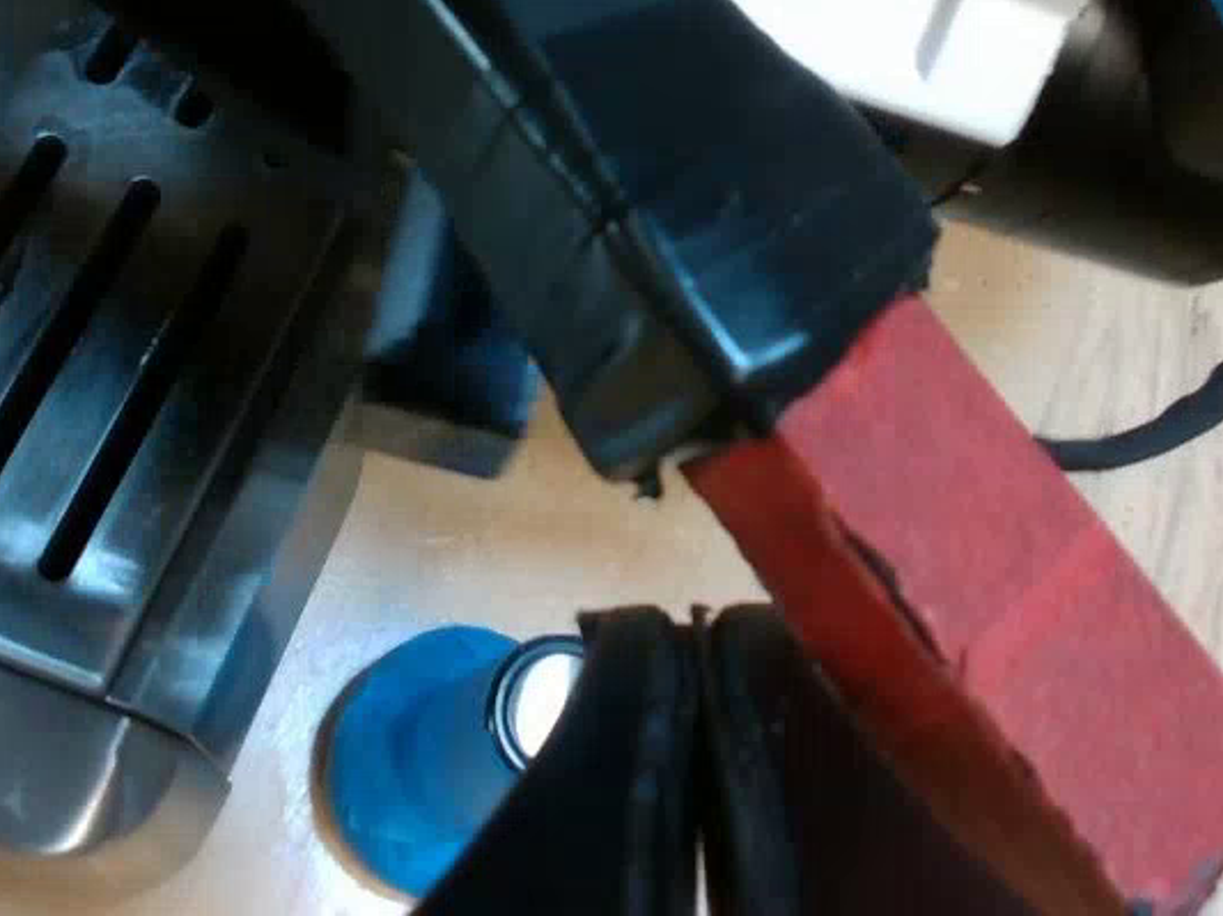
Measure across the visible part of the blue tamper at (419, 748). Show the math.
Actual size ≈ 4.9 cm
Edges: (341, 853), (505, 634)
Size in the image = √((505 - 341)² + (853 - 634)²) = 274 px
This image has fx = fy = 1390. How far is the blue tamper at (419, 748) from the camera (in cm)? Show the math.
Depth = focal length · actual size / size in the image = 1390 · 4.9 / 274 = 24.9 cm
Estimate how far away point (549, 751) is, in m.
0.090
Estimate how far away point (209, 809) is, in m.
0.229
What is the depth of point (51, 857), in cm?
19.6
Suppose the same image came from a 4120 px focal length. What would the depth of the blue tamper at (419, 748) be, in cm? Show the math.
Depth = focal length · actual size / size in the image = 4120 · 4.9 / 274 = 73.7 cm
